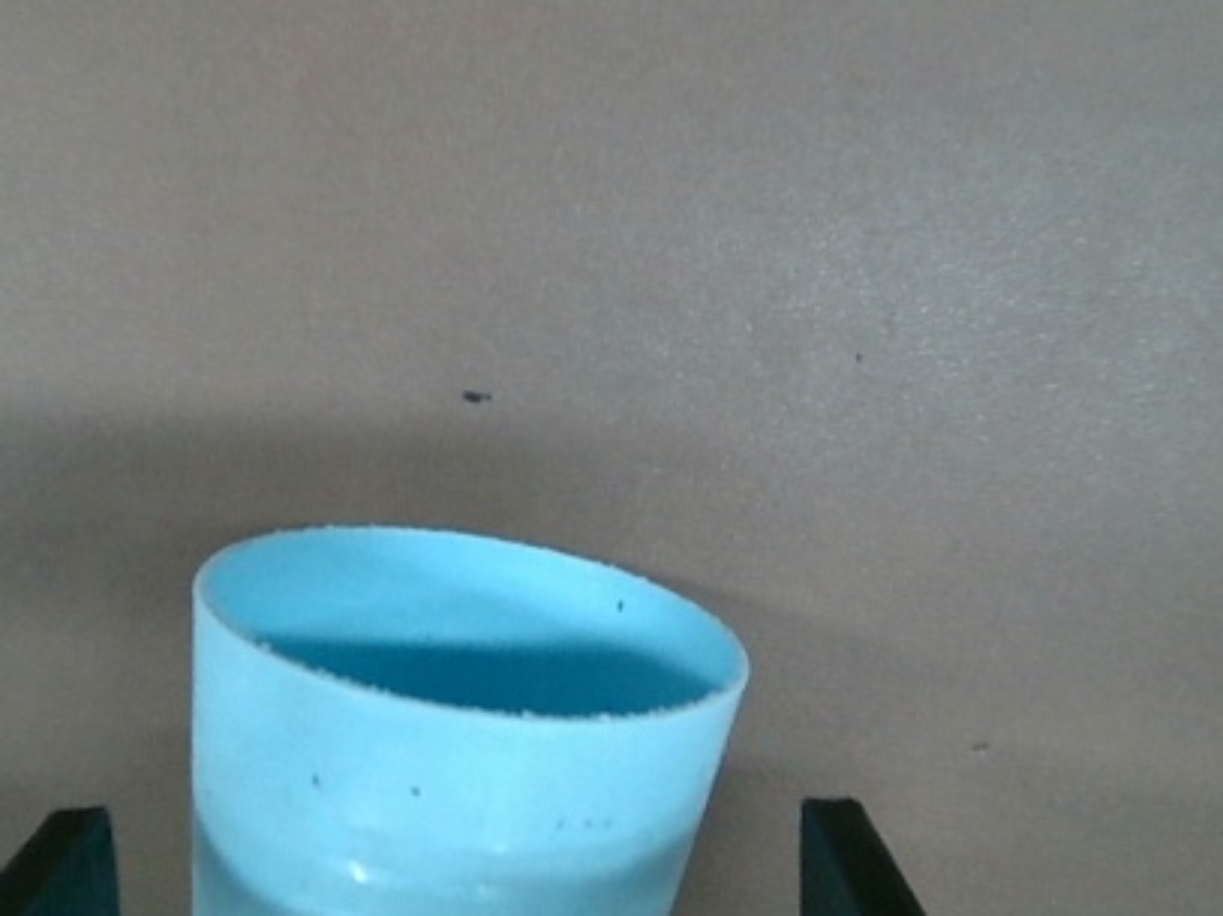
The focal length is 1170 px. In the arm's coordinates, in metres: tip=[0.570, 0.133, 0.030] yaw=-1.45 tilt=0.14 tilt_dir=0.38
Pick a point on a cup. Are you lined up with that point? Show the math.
Cup: at (452, 854)
Spot straight below the gripper: (459, 826)
Offset right in the picture ≈ 0.003 m
Offset up in the picture ≈ 0.009 m, ignoring height (the point only appears below the landing spot because of the viewpoint)
Picture right, in the arm's axes = (cos(yaw), sin(yaw)) = (cos(-1.45), sin(-1.45)) = (0.121, -0.993)
Picture up, in the arm's axes = (-sin(yaw), cos(yaw)) = (0.993, 0.121)
Move = offset right × picture right + offset up × picture up = 0.003 × (0.121, -0.993) + 0.009 × (0.993, 0.121) = (0.009, -0.002) m
Target = tip + move = (0.570, 0.133) + (0.009, -0.002) = (0.579, 0.131) m
Distance to move = √(0.009² + (-0.002)²) = 0.009 m
Lined up (within 0.02 m)? 0.009 < 0.02, so yes
